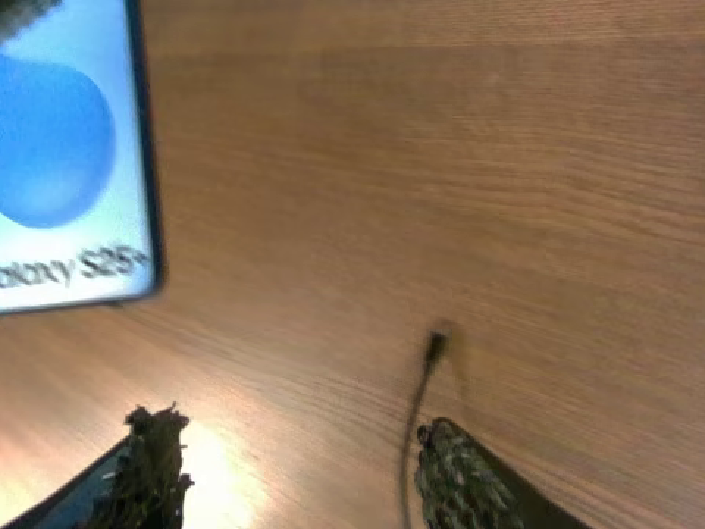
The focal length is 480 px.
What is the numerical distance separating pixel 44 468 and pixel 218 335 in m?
0.31

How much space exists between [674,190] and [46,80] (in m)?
0.29

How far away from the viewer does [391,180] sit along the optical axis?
33.3cm

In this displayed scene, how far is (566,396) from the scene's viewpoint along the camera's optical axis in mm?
269

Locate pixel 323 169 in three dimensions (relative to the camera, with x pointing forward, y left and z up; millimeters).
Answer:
(362, 23, 72)

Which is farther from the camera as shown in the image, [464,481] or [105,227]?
[105,227]

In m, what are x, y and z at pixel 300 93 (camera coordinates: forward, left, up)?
(0.382, 0.043, 0.138)

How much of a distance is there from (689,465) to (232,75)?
418mm

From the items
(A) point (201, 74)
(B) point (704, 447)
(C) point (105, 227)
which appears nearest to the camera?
(C) point (105, 227)

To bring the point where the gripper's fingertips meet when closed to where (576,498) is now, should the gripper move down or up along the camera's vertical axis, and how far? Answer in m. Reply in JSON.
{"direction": "down", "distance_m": 0.089}

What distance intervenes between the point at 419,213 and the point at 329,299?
0.09 metres

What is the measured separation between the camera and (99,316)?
1.583 ft

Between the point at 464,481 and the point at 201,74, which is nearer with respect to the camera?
the point at 464,481

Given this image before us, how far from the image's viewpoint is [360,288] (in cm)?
33.6

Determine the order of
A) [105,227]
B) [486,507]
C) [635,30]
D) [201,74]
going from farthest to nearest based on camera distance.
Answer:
[201,74] → [635,30] → [105,227] → [486,507]

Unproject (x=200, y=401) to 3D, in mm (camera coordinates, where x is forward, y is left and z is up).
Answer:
(399, 131, -118)

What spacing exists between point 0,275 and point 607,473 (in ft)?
0.95

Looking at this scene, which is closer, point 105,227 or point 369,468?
point 105,227

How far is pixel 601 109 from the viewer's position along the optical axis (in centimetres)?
27.5

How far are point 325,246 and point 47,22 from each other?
23.0cm

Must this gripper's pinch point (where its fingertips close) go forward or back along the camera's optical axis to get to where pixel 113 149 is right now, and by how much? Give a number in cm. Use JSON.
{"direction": "forward", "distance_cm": 5.4}

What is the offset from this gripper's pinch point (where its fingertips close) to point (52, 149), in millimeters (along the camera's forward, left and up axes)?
(55, 91, 73)

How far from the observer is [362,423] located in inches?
12.79

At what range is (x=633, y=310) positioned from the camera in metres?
0.26

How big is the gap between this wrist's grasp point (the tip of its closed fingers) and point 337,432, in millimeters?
253

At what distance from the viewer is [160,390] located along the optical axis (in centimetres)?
42.4

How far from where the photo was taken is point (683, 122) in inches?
10.11
